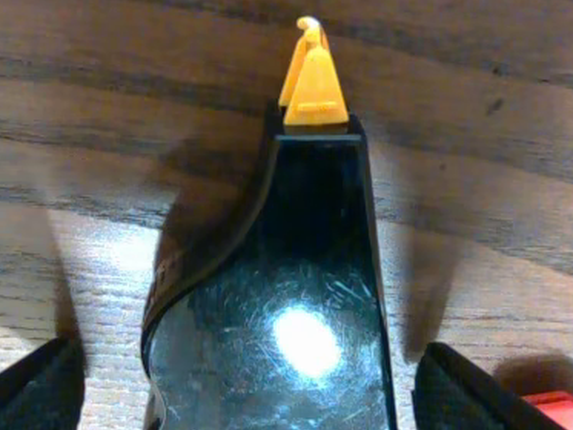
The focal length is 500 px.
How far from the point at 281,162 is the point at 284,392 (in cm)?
3.8

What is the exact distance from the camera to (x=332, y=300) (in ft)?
0.233

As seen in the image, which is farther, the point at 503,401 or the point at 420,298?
the point at 420,298

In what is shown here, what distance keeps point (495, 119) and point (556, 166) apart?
15 millimetres

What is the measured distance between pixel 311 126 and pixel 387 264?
0.038 meters

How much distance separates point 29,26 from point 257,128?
0.034 metres

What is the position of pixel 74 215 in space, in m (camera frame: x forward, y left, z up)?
(0.079, 0.035, 0.000)

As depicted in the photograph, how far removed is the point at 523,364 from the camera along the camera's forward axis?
0.356ft

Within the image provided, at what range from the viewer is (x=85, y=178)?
76 millimetres

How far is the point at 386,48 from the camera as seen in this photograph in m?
0.068

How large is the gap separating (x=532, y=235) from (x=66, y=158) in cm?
7.8

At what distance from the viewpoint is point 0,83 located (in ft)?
0.218

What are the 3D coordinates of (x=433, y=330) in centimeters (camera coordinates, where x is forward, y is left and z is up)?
(10.1, -2.8, -2.2)

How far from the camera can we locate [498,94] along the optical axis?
74 millimetres

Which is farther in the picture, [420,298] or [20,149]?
[420,298]

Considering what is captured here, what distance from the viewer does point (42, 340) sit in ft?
0.309

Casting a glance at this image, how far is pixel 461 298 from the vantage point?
9.6cm

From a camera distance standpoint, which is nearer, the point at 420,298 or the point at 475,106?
the point at 475,106

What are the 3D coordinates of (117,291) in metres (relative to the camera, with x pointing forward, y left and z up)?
(0.089, 0.031, -0.014)

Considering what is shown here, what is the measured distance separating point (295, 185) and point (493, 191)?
0.039 metres

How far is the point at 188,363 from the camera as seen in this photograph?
7.5 centimetres
